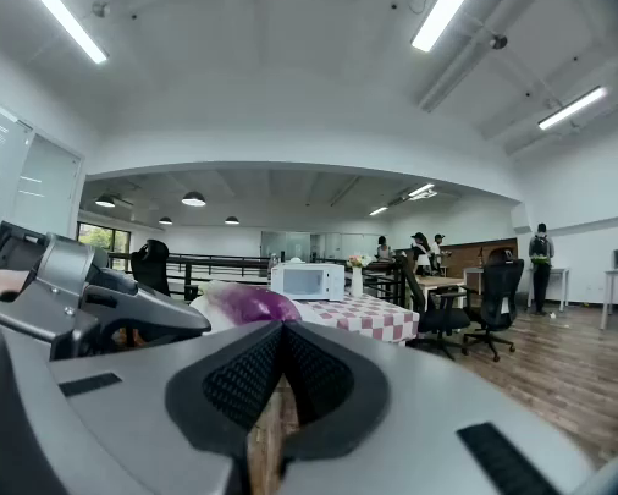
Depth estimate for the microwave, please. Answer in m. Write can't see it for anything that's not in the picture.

1.31 m.

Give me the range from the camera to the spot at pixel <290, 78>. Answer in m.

2.01 m.

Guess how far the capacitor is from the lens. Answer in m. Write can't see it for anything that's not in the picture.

can't see it

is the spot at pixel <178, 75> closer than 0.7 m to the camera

No.

